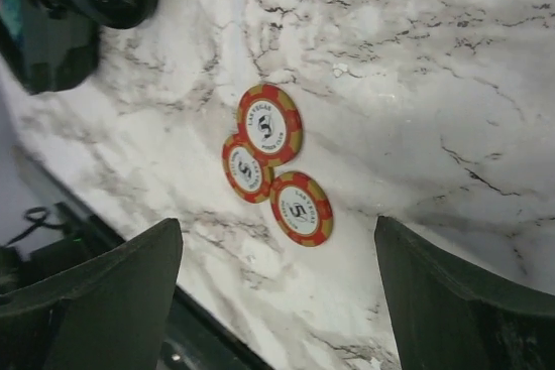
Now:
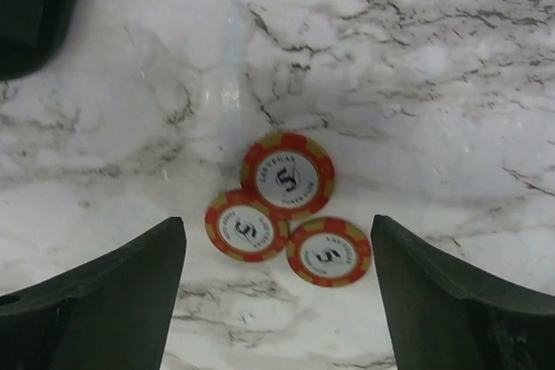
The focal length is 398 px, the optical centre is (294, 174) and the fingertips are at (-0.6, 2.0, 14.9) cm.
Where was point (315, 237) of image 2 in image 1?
[287, 188]
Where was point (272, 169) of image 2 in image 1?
[256, 115]
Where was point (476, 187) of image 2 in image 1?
[417, 164]
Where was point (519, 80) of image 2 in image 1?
[448, 43]
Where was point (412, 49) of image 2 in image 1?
[352, 9]
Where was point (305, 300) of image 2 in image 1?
[287, 254]
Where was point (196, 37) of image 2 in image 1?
[218, 1]
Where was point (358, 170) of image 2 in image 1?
[319, 128]
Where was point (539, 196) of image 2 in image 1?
[484, 190]
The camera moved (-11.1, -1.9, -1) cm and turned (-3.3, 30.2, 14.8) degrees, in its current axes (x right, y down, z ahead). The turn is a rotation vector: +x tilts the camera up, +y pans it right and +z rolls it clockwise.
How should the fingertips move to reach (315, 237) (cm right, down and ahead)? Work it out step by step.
In image 1: (287, 188)
Lens distortion: small
With the camera's turn undone = (287, 188) rotated by (3.3, -30.2, -14.8) degrees = (57, 197)
Shift in x = 57 − 315 = -258 px
Pixels from centre = 57 − 294 = -237 px
Depth = (focal length × move right − pixels from centre × move ahead) ÷ shift = (398 × (-11.1) − (-237) × (-1)) ÷ (-258) = (-4417.8 − 237) ÷ (-258) = -4654.8 ÷ (-258) = 18.0 cm
Right of the camera = (x − centre x) × depth ÷ focal length = (315 − 294) × 18.0 ÷ 398 = 0.9 cm
Down from the camera = (y − centre y) × depth ÷ focal length = (237 − 174) × 18.0 ÷ 398 = 2.8 cm
Offset = (right, down, depth) − fingertips = (0.9, 2.8, 18.0) − (-0.6, 2.0, 14.9) = (1.5, 0.8, 3.1) cm
Between the fingers? no
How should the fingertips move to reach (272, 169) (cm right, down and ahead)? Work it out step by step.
In image 1: (256, 115)
Lens distortion: small
With the camera's turn undone = (256, 115) rotated by (3.3, -30.2, -14.8) degrees = (-14, 121)
Shift in x = -14 − 272 = -286 px
Pixels from centre = -14 − 294 = -308 px
Depth = (focal length × move right − pixels from centre × move ahead) ÷ shift = (398 × (-11.1) − (-308) × (-1)) ÷ (-286) = (-4417.8 − 308) ÷ (-286) = -4725.8 ÷ (-286) = 16.5 cm
Right of the camera = (x − centre x) × depth ÷ focal length = (272 − 294) × 16.5 ÷ 398 = -0.9 cm
Down from the camera = (y − centre y) × depth ÷ focal length = (169 − 174) × 16.5 ÷ 398 = -0.2 cm
Offset = (right, down, depth) − fingertips = (-0.9, -0.2, 16.5) − (-0.6, 2.0, 14.9) = (-0.3, -2.2, 1.6) cm
Between the fingers? no
